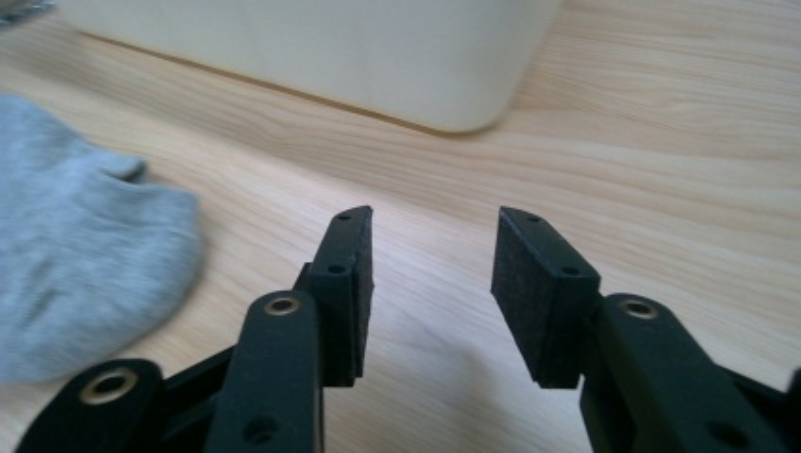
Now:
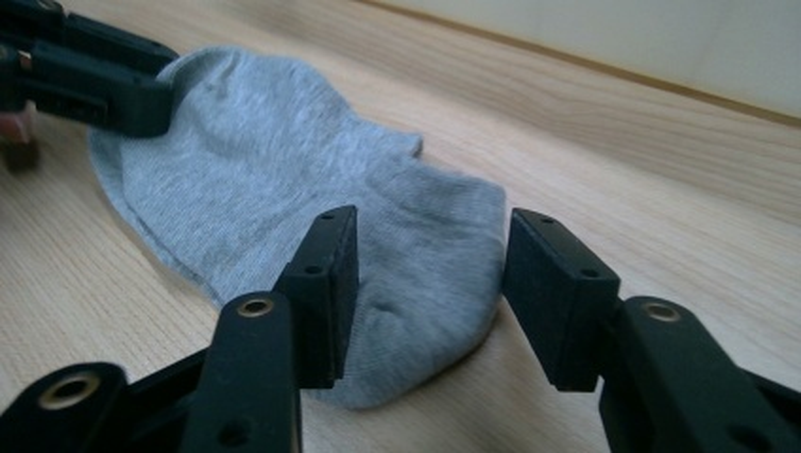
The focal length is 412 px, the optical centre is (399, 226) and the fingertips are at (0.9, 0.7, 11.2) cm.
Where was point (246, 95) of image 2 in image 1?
out of view
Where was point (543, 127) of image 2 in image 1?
[264, 149]
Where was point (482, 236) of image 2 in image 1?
[167, 232]
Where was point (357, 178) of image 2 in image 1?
[71, 196]
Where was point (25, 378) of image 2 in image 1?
out of view
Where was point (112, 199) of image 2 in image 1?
out of view
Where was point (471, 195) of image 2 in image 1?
[155, 200]
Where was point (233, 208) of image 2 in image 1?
out of view
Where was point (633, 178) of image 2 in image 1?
[325, 183]
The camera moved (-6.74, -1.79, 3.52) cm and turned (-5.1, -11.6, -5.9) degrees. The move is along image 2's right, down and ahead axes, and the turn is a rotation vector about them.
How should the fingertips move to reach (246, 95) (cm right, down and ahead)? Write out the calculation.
In image 1: out of view, so can't triangulate
Depth by eye ≈ 14.9 cm
Right of the camera = (x - centre x) · depth / focal length = (246 - 399) · 14.9 / 412 = -5.5 cm
Down from the camera = (y - centre y) · depth / focal length = (95 - 226) · 14.9 / 412 = -4.7 cm
From the fingertips = (right, down, depth) - fingertips = (-5.5, -4.7, 14.9) - (0.9, 0.7, 11.2) = (-6.4, -5.4, 3.7) cm
If I closed now, would that point be between the fingertips? no
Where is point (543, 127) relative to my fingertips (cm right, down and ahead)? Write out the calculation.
In image 1: (264, 149)
Lens distortion: small
Corrected for the turn = (264, 149) rotated by (5.1, 11.6, 5.9) degrees = (360, 105)
Parallax in x = 360 - 543 = -183 px
Pixels from centre = 360 - 399 = -39 px
Depth = (focal length · move right - pixels from centre · move ahead) / parallax = (412 · (-6.74) - (-39) · 3.52) / (-183) = (-2776.88 - (-137.28)) / (-183) = -2639.6 / (-183) = 14.4 cm
Right of the camera = (x - centre x) · depth / focal length = (543 - 399) · 14.4 / 412 = 5.0 cm
Down from the camera = (y - centre y) · depth / focal length = (127 - 226) · 14.4 / 412 = -3.5 cm
From the fingertips = (right, down, depth) - fingertips = (5.0, -3.5, 14.4) - (0.9, 0.7, 11.2) = (4.1, -4.2, 3.2) cm
If I closed now, would that point be between the fingertips? no
